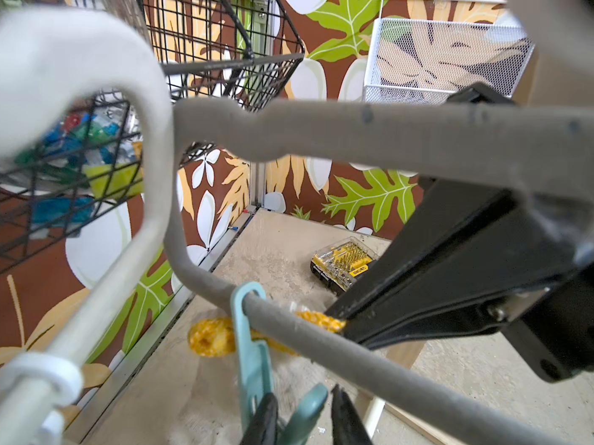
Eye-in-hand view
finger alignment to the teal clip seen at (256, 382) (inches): 0.7 left, then 0.1 up
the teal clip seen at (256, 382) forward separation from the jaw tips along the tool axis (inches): 0.3
